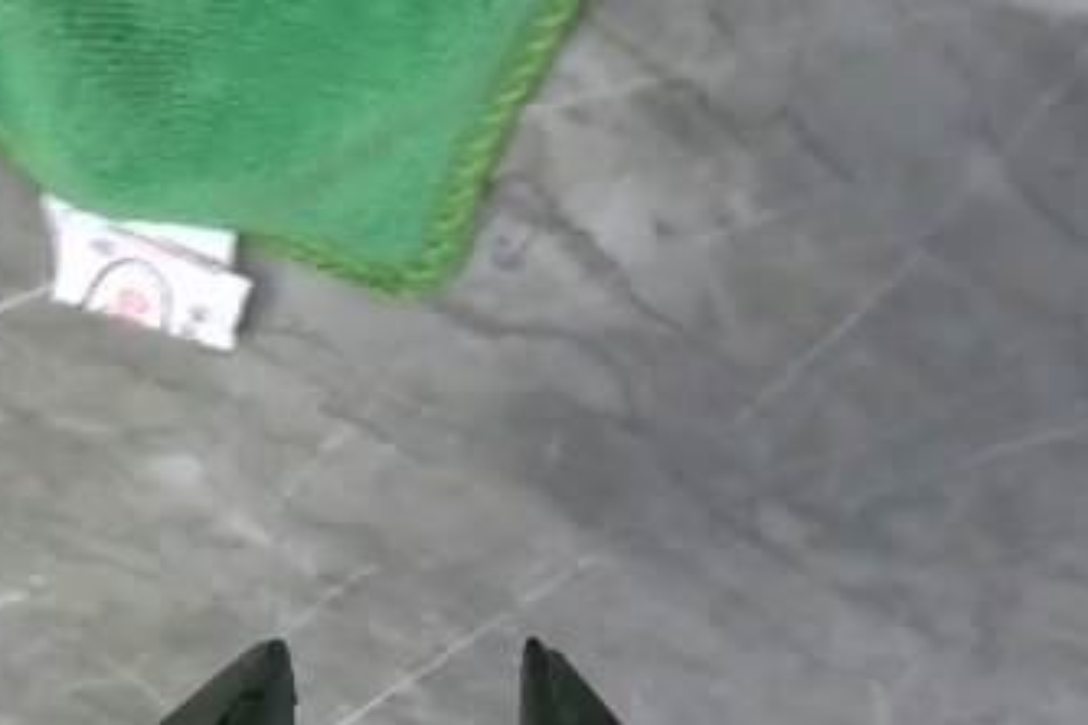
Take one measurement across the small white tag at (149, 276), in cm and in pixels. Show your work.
Actual size: about 2.5 cm
Edge pixels: (58, 258), (247, 296)
Apparent size = sqrt((247 - 58)^2 + (296 - 258)^2) = 193 px
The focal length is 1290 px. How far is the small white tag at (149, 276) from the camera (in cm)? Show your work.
Depth = focal length * actual size / apparent size = 1290 * 2.5 / 193 = 16.7 cm
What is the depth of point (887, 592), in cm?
19.9
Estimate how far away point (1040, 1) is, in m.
0.14
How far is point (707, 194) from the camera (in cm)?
15.5
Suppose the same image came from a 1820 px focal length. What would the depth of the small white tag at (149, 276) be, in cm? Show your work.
Depth = focal length * actual size / apparent size = 1820 * 2.5 / 193 = 23.6 cm
